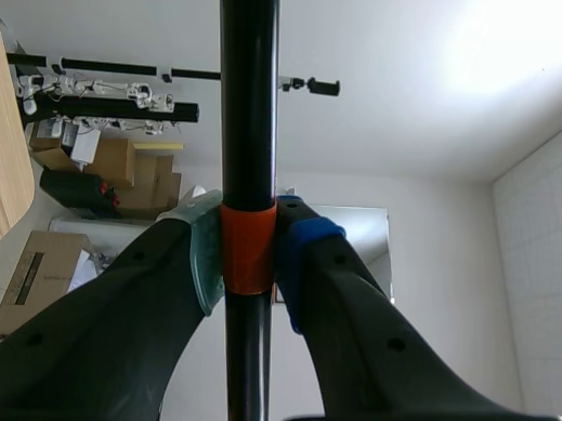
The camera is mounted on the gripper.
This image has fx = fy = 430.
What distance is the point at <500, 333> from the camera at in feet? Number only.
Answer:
7.0
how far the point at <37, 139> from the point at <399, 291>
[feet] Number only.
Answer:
6.0
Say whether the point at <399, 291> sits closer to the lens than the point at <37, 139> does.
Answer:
no
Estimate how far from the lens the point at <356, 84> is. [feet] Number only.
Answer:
5.5
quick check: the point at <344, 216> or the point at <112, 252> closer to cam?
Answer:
point at <112, 252>
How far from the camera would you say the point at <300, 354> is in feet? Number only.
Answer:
7.0
